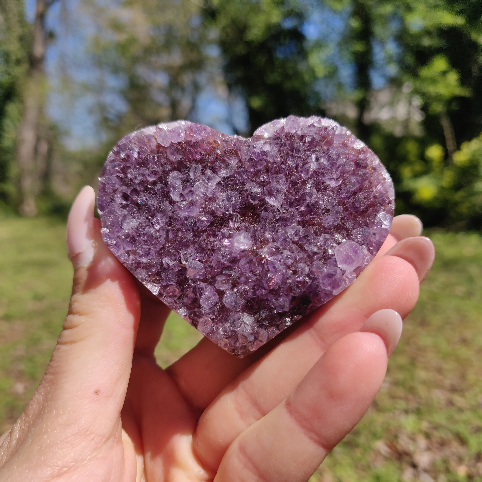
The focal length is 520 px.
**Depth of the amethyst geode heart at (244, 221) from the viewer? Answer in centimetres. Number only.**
14.7

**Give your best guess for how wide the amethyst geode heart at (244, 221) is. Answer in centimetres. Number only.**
8.0

